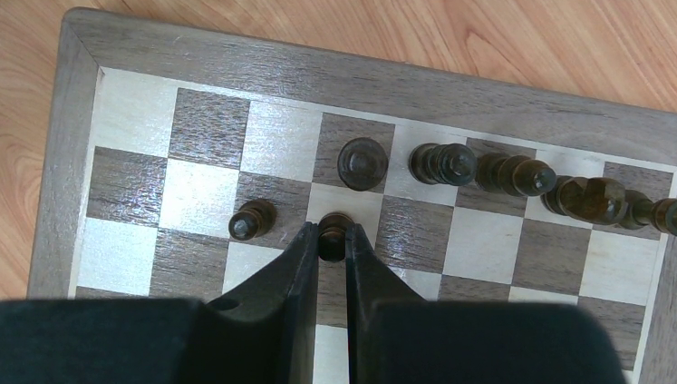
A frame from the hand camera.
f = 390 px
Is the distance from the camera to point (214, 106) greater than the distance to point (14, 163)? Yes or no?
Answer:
no
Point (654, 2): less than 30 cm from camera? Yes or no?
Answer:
yes
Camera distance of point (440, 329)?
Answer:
3.2 cm
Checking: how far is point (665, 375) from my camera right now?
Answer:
17.0 cm
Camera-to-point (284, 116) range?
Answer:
16.3 cm
